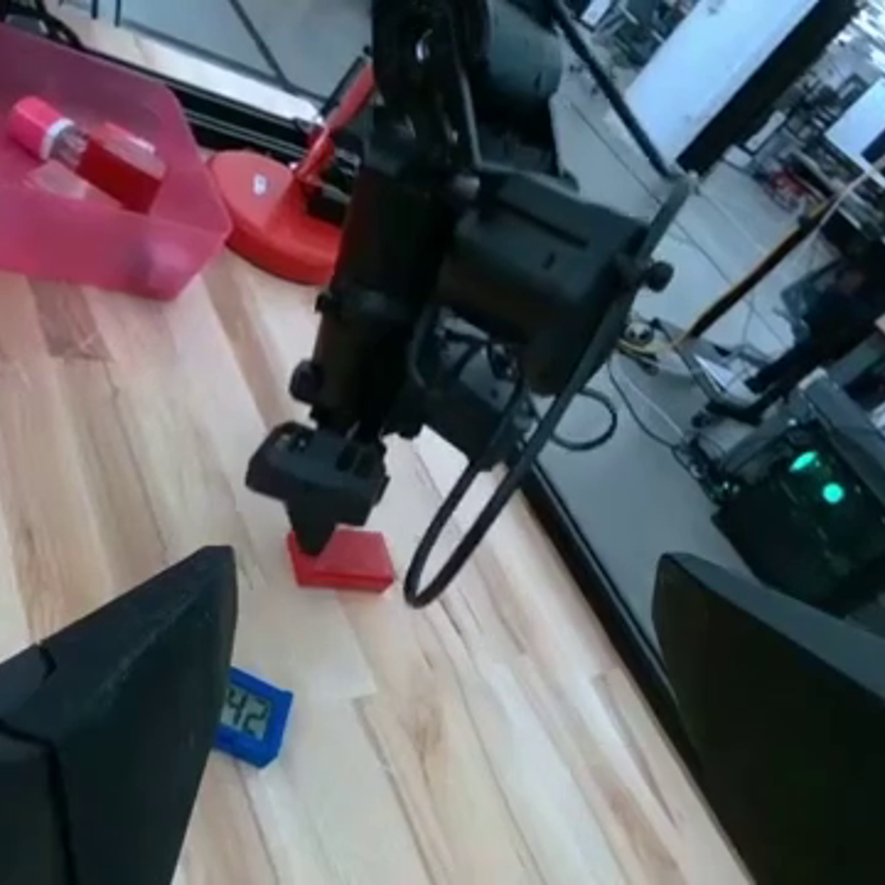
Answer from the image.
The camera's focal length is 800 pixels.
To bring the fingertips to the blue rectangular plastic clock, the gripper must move 7 cm left, 19 cm down and 20 cm forward.
